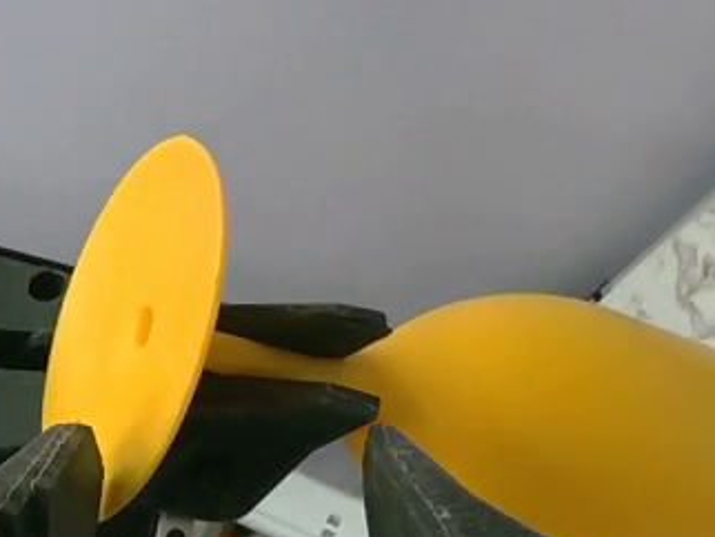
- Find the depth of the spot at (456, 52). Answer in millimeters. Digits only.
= 670
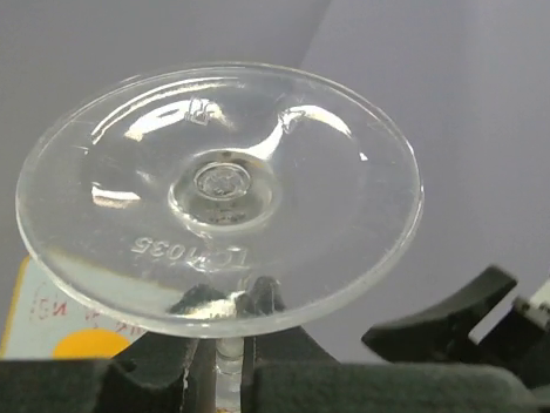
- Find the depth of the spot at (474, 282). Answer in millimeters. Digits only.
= 324
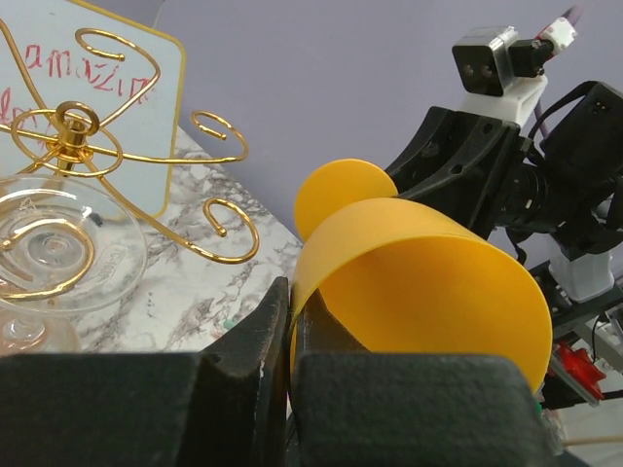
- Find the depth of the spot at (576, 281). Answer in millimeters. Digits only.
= 466
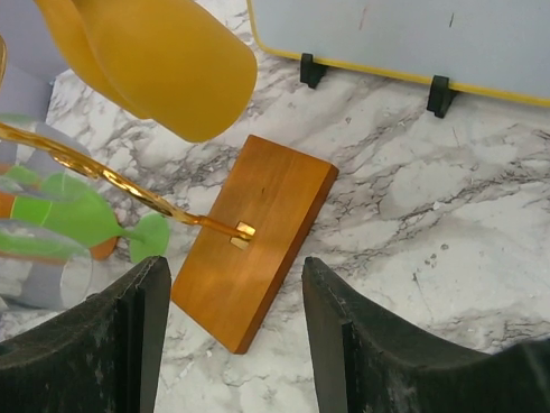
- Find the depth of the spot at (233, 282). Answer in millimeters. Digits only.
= 457
